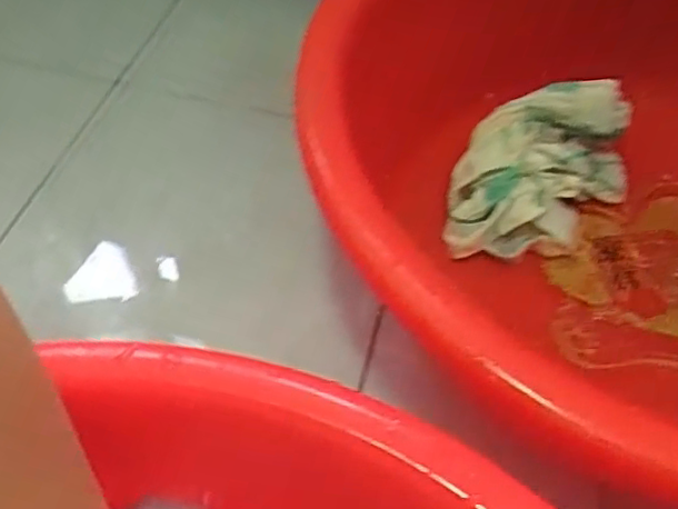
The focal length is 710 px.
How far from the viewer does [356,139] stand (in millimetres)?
695

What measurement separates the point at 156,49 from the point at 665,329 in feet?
1.736

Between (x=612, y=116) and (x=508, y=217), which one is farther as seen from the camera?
(x=612, y=116)

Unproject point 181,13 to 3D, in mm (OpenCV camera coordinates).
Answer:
(-202, -309, 913)

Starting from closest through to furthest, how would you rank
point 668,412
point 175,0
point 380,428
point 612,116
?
1. point 380,428
2. point 668,412
3. point 612,116
4. point 175,0

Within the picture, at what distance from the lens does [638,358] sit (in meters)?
0.496

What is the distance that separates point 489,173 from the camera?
54.4cm

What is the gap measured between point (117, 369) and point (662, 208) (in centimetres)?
45.2

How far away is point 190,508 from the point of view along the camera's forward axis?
329 mm

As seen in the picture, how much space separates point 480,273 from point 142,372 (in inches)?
11.59

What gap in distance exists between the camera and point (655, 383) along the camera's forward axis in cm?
48.5

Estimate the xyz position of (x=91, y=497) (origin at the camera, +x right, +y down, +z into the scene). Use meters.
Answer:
(-0.098, 0.096, 0.281)

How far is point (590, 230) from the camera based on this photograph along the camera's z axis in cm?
55.8

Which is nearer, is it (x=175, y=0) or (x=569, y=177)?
(x=569, y=177)

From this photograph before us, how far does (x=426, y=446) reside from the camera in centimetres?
28.8

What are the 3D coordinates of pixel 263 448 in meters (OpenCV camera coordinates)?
(-0.032, 0.083, 0.305)

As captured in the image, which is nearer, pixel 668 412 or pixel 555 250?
pixel 668 412

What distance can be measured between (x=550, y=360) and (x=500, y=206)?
0.390 ft

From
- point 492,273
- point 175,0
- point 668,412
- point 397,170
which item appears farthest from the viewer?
point 175,0

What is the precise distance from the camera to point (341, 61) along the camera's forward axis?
0.605 m

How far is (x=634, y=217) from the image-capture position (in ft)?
1.884

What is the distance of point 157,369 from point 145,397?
0.047 feet

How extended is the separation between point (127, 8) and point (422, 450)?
2.724 feet
